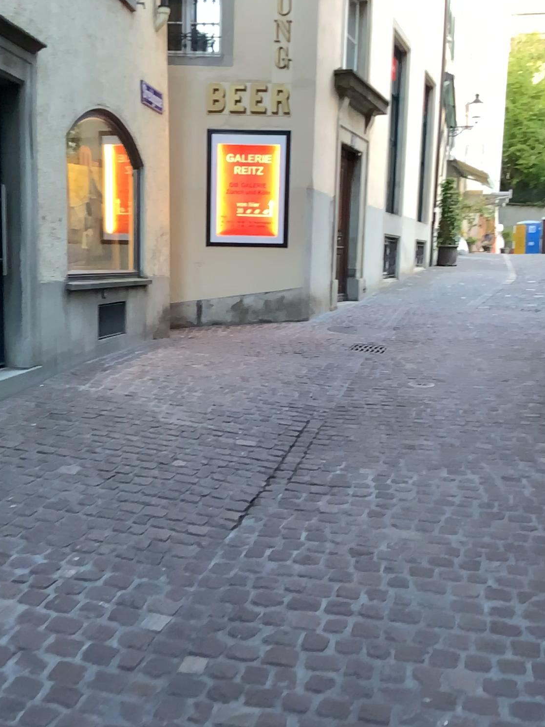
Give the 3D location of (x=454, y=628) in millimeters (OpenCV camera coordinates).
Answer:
(584, 850, 2521)

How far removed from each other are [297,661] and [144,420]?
105 inches

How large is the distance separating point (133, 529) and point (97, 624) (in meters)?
0.75

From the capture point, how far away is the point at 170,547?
309 centimetres

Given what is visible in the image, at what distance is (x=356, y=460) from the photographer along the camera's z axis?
4237 mm

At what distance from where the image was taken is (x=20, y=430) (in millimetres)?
4412

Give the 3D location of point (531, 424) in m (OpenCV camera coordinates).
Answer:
(1.62, 0.38, 4.90)

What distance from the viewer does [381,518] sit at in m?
3.44

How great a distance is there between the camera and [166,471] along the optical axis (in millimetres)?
3969

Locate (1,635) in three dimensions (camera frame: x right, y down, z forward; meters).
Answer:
(-0.83, 0.84, 2.38)

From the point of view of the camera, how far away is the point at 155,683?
87.2 inches

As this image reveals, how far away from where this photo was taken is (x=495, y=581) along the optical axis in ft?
9.34

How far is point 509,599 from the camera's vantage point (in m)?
2.71

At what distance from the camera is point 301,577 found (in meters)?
2.89
